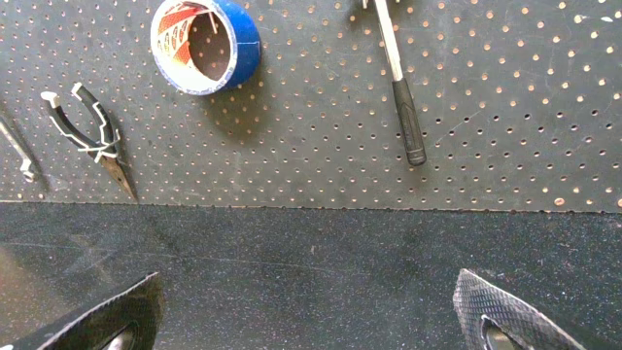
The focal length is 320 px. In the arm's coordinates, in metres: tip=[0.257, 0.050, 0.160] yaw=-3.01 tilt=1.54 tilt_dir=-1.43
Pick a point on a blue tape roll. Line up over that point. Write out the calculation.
Blue tape roll: pixel (205, 44)
Spot straight below the gripper: below the image
Offset right in the image ≈ -0.112 m
Offset up in the image ≈ 0.293 m
Image right, in the arm's axes = (cos(yaw), sin(yaw)) = (cos(-3.01), sin(-3.01)) = (-0.991, -0.131)
Image up, in the arm's axes = (-sin(yaw), cos(yaw)) = (0.131, -0.991)
Move = offset right × image right + offset up × image up = -0.112 × (-0.991, -0.131) + 0.293 × (0.131, -0.991) = (0.149, -0.276) m
Goal = tip + move = (0.257, 0.050) + (0.149, -0.276) = (0.406, -0.226) m
Distance to move = √(0.149² + (-0.276)²) = 0.314 m
Already lined up (within 0.02 m)? 0.314 ≥ 0.02, so no
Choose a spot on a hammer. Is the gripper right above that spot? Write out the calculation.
Hammer: pixel (400, 82)
Spot straight below the gripper: below the image
Offset right in the image ≈ 0.081 m
Offset up in the image ≈ 0.239 m
Image right, in the arm's axes = (cos(yaw), sin(yaw)) = (cos(-3.01), sin(-3.01)) = (-0.991, -0.131)
Image up, in the arm's axes = (-sin(yaw), cos(yaw)) = (0.131, -0.991)
Move = offset right × image right + offset up × image up = 0.081 × (-0.991, -0.131) + 0.239 × (0.131, -0.991) = (-0.049, -0.247) m
Goal = tip + move = (0.257, 0.050) + (-0.049, -0.247) = (0.208, -0.197) m
Distance to move = √((-0.049)² + (-0.247)²) = 0.252 m
Lined up (within 0.02 m)? 0.252 ≥ 0.02, so no
